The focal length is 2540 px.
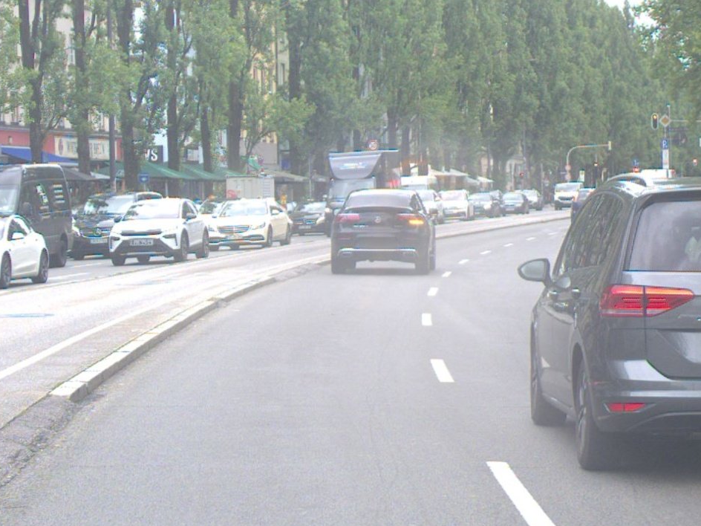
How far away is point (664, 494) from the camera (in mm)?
13150

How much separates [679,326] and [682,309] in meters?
0.09

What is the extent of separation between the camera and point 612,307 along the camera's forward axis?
13293 mm

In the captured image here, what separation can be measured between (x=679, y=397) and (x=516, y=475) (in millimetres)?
1195

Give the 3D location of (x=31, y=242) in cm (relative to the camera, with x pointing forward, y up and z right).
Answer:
(4863, 39, -611)

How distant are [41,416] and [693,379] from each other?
16.0 ft

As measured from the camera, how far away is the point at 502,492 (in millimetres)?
13257

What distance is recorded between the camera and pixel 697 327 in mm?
13130

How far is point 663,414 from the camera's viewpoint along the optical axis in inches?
518

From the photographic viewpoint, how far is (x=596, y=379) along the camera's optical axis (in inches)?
551

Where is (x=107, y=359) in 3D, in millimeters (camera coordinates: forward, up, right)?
(21866, -824, -2096)

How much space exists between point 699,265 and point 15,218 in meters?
38.1

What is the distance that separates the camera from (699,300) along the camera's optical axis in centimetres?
1315

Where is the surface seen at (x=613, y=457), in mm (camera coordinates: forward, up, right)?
(13539, -1020, 1390)

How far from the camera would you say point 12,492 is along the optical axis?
12.8 m

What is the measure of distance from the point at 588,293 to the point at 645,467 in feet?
3.54

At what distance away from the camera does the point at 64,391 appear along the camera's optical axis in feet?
59.7
